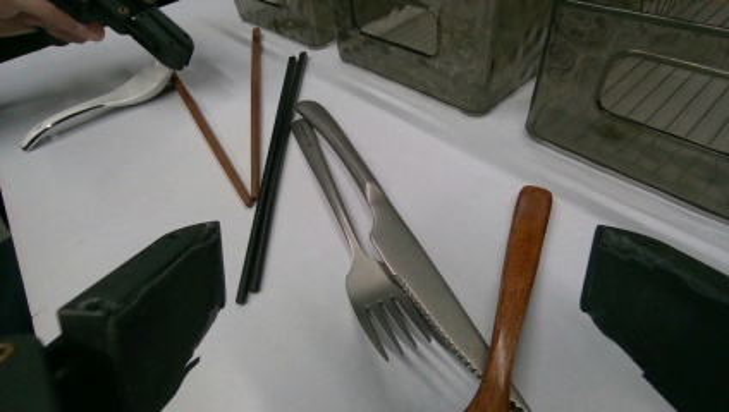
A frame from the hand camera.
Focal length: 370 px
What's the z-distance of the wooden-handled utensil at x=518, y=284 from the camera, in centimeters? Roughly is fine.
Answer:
16 cm
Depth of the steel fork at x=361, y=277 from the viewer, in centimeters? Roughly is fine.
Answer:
17 cm
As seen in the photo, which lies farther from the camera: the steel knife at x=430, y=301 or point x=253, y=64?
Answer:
point x=253, y=64
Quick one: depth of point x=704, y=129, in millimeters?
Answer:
205 mm
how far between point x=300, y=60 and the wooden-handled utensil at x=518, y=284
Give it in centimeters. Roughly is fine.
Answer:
26 cm
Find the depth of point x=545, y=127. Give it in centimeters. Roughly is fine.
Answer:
21 cm
